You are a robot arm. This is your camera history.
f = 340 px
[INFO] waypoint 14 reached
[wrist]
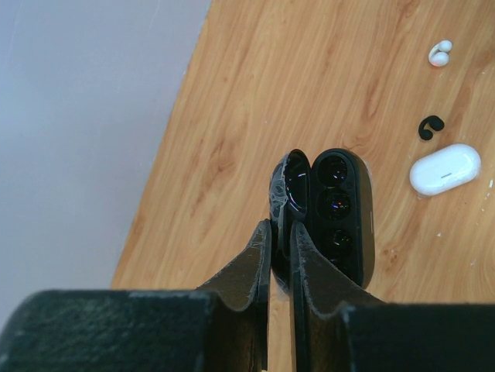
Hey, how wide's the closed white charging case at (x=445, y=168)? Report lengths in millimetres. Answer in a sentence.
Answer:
The closed white charging case at (x=445, y=168) has a width of 40 millimetres.
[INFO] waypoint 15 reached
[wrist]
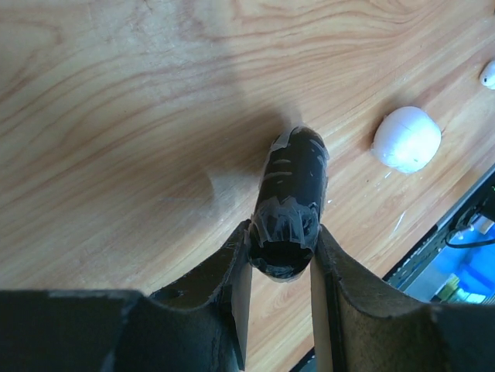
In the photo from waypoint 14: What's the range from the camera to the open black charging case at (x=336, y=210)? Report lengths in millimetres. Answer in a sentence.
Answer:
The scene depth at the open black charging case at (x=336, y=210) is 148 millimetres.
